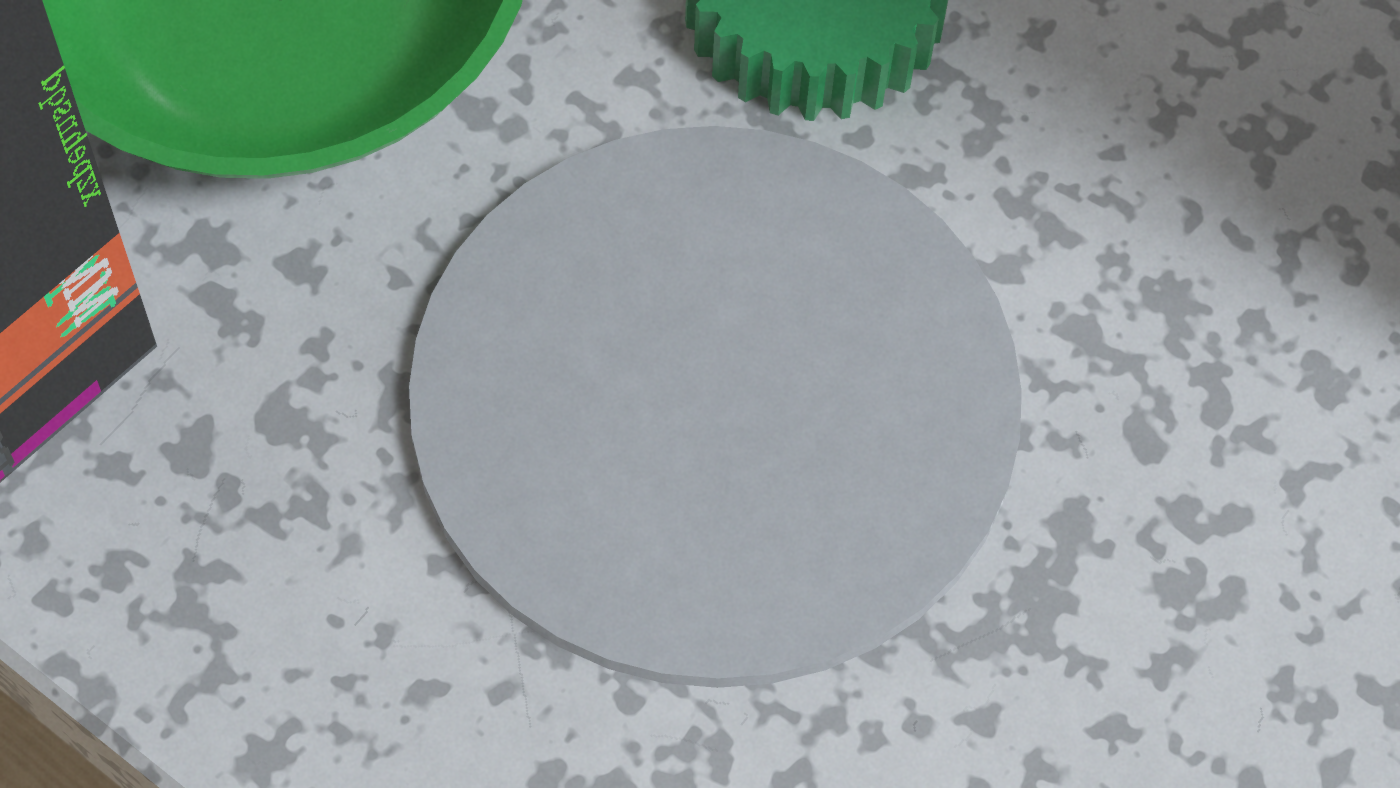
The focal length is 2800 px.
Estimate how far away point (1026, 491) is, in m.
0.43
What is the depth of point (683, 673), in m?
0.41
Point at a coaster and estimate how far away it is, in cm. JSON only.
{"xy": [715, 406], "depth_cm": 42.6}
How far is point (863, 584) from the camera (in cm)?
41.4
